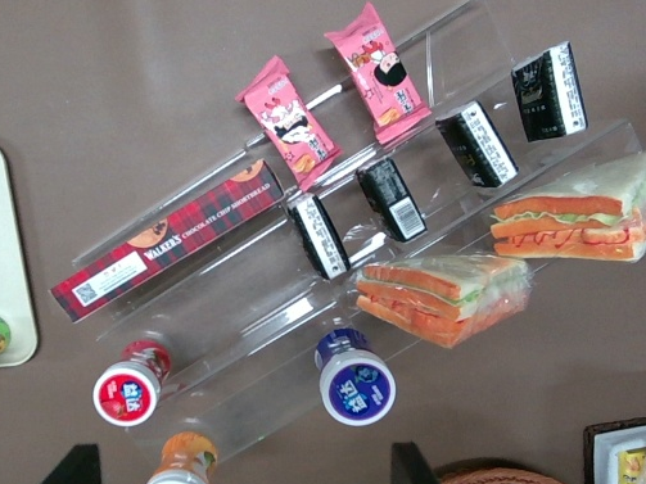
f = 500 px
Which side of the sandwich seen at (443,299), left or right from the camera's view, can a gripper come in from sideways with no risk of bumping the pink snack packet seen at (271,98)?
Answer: right
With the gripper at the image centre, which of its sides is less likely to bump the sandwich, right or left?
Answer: left
